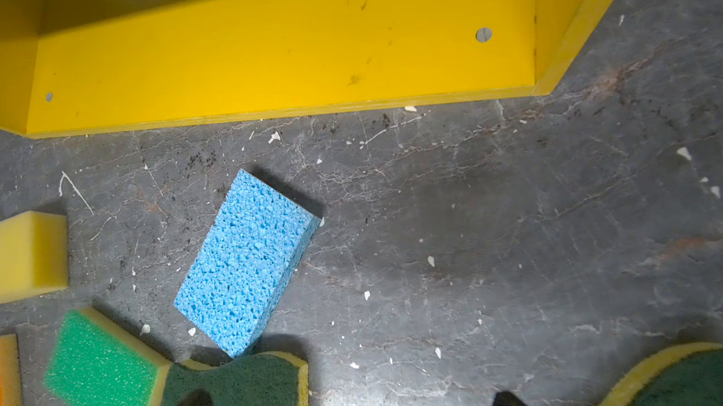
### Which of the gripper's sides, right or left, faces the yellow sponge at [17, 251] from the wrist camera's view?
left

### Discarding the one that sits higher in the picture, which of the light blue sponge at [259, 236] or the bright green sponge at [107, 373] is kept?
the bright green sponge

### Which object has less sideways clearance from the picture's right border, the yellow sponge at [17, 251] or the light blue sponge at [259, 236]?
the light blue sponge

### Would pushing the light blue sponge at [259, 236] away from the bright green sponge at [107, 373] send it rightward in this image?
yes

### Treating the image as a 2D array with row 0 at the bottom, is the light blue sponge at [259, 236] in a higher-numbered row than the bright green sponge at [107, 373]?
yes

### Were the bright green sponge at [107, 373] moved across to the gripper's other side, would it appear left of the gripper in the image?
no

